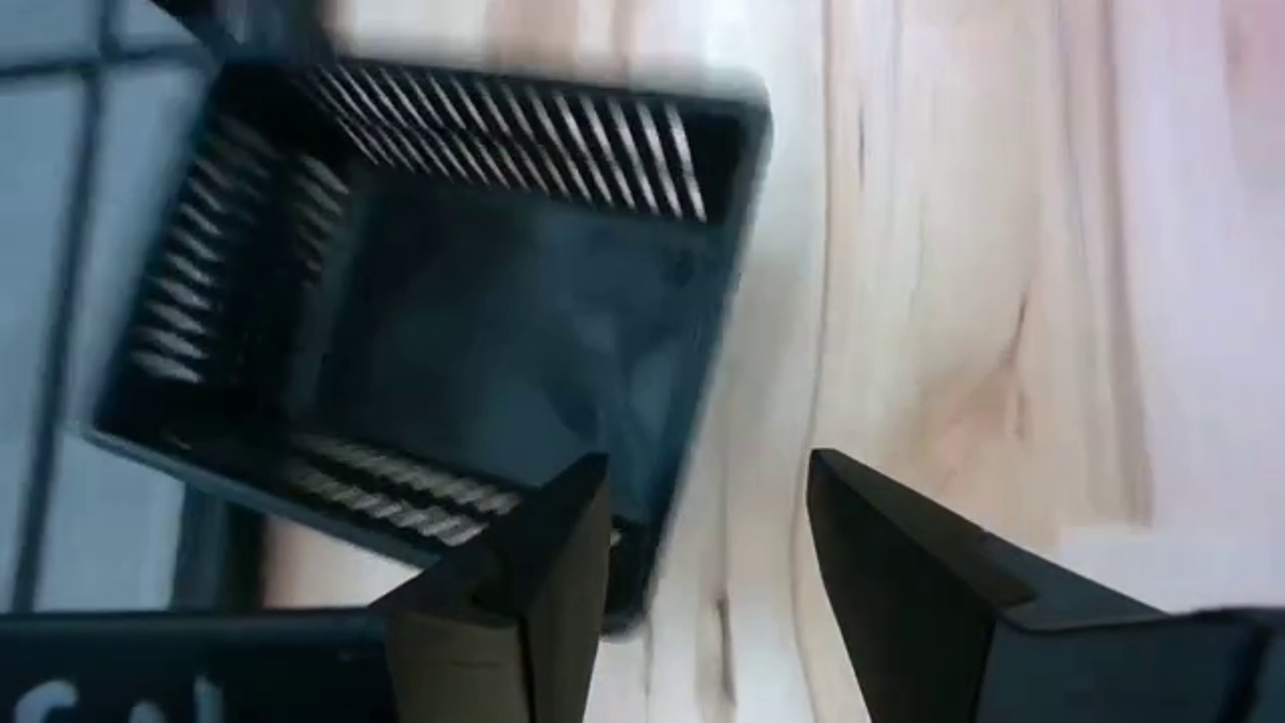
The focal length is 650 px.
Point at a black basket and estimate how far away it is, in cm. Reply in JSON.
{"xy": [438, 274], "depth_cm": 20.5}
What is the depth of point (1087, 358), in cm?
15.8
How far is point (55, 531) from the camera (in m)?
0.23
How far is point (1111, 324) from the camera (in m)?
0.16
